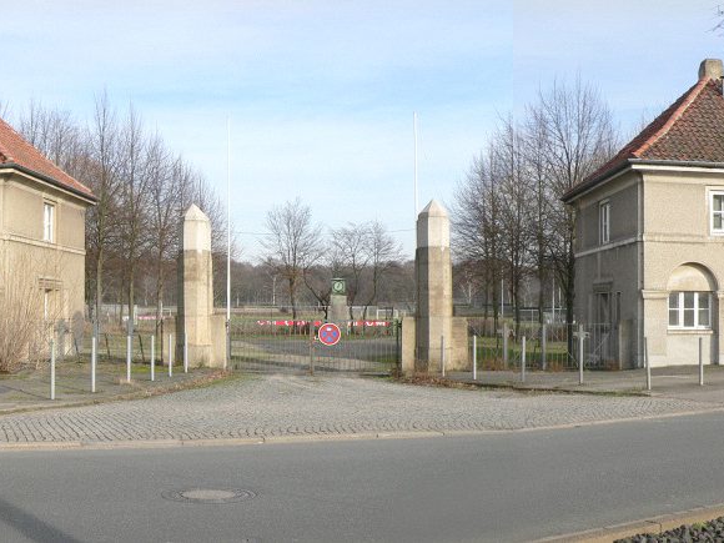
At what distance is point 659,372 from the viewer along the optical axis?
78.4 feet

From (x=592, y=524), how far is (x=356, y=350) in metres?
23.6

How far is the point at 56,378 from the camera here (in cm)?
2011

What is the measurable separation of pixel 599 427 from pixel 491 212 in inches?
1206

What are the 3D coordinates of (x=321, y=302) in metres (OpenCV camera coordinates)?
(-2.83, 2.18, 61.44)

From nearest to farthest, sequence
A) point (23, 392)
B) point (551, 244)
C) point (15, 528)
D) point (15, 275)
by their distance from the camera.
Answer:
1. point (15, 528)
2. point (23, 392)
3. point (15, 275)
4. point (551, 244)

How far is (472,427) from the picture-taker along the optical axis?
13589mm

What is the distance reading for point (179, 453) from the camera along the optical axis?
35.3 feet

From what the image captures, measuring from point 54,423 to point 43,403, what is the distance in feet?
8.08

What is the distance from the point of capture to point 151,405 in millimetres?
16271

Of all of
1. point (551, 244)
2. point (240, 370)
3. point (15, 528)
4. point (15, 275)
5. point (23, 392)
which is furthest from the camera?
point (551, 244)

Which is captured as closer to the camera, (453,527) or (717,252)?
(453,527)

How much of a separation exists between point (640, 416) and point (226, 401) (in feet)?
25.3

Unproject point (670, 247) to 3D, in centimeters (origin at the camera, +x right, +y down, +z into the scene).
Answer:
(880, -68, 2549)

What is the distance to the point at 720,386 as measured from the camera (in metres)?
20.1

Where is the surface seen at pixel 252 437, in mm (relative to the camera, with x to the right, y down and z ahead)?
(-1492, 2268, 11999)

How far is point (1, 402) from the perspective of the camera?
1538 centimetres

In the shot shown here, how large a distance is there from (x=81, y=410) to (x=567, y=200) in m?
22.0

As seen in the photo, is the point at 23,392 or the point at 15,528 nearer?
the point at 15,528

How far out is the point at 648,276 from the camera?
25.2m

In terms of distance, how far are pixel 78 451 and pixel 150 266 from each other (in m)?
38.1

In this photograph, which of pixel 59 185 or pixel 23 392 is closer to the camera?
pixel 23 392

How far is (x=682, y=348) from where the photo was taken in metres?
25.6
